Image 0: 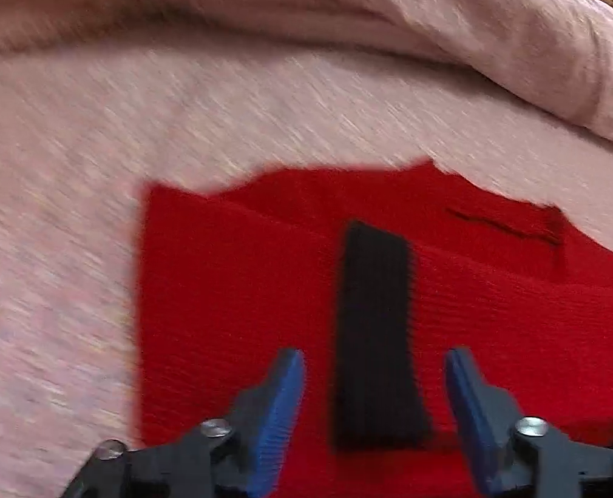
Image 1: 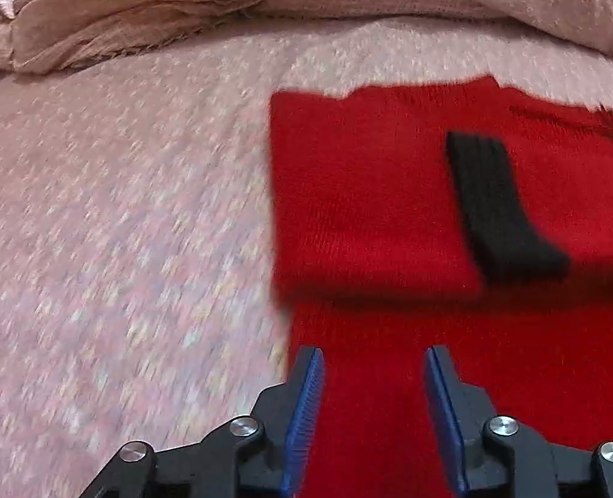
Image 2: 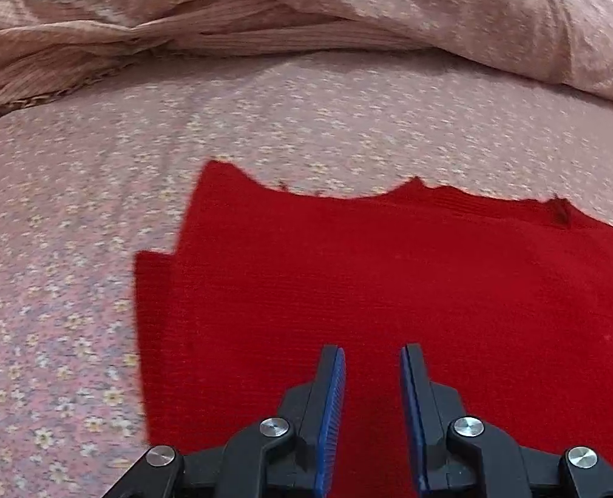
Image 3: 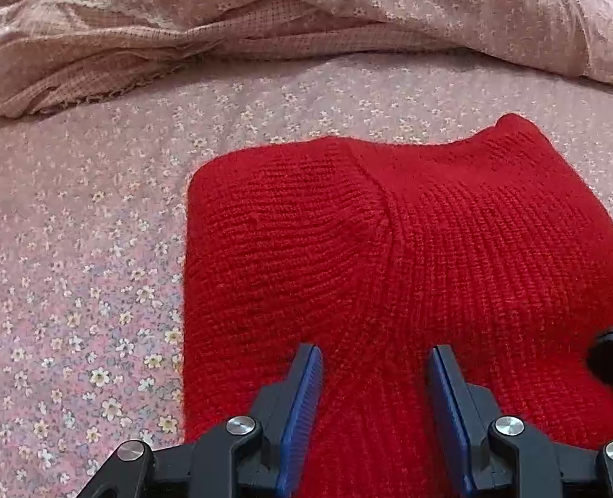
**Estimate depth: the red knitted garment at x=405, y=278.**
approx. 130 millimetres

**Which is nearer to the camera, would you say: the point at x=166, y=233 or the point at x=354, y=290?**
the point at x=354, y=290

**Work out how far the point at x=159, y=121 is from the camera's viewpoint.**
approx. 318 millimetres

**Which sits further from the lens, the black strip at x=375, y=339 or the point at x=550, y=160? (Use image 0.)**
the point at x=550, y=160

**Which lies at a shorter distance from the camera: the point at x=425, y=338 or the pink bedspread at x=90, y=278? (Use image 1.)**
the point at x=425, y=338

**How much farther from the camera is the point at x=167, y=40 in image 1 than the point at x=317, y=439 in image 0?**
210 millimetres

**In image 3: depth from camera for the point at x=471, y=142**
approx. 224 millimetres

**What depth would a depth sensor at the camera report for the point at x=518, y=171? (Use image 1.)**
approx. 185 millimetres

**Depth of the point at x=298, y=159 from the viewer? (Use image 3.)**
approx. 180 millimetres

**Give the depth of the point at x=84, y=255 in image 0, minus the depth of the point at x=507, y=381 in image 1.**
37 millimetres

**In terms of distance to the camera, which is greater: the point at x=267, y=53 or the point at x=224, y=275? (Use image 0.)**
the point at x=267, y=53

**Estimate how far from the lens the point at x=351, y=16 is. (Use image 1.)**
approx. 358 millimetres

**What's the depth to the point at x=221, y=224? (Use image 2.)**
approx. 190 millimetres

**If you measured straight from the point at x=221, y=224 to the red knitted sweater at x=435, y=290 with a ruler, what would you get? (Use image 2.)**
approx. 114 millimetres

